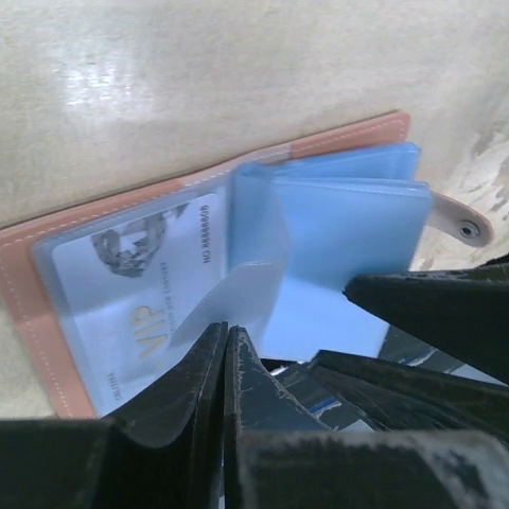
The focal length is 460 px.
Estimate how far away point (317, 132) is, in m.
0.165
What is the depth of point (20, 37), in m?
0.100
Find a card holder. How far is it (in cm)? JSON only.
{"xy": [206, 248], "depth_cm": 16.7}
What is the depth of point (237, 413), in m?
0.078
